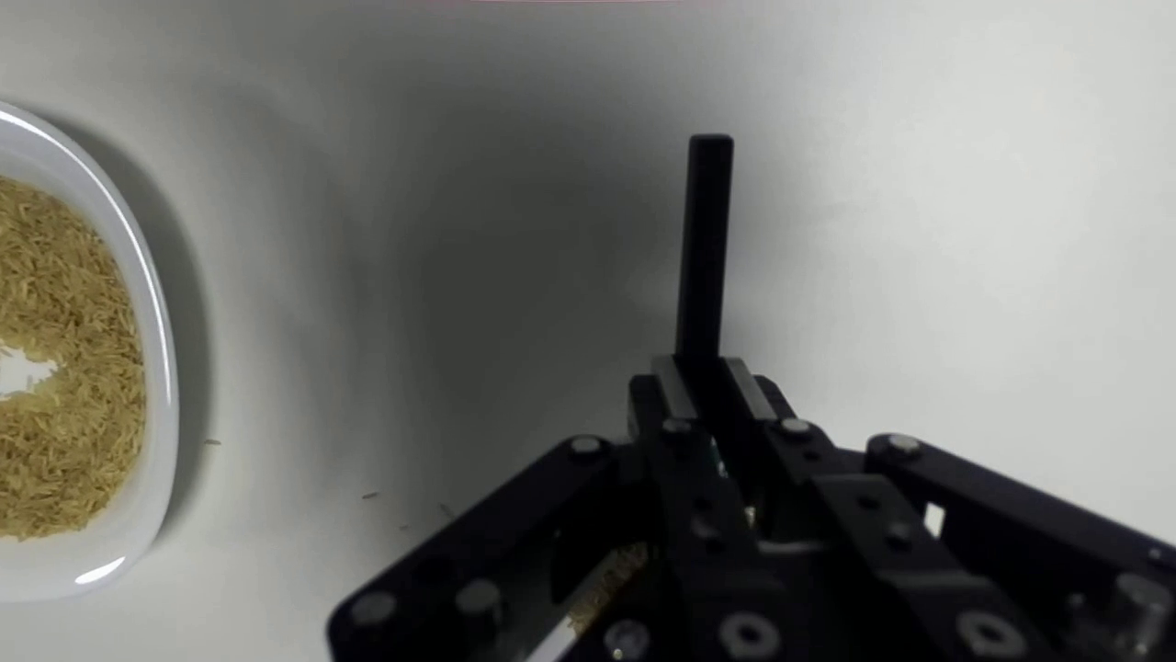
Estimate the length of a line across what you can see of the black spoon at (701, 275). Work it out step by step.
Actual span ≈ 5.4 cm
Edges: (696, 360), (711, 134)
Span in pixels = √((711 − 696)² + (360 − 134)²) = 226 px
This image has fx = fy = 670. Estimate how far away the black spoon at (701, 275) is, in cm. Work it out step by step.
Distance = focal length × actual span ÷ span in pixels = 670 × 5.4 ÷ 226 = 16.0 cm
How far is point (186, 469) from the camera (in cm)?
30.5
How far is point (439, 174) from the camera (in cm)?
26.8
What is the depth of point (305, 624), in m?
0.317
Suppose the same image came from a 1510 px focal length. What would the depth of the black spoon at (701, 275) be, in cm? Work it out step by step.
Distance = focal length × actual span ÷ span in pixels = 1510 × 5.4 ÷ 226 = 36.1 cm
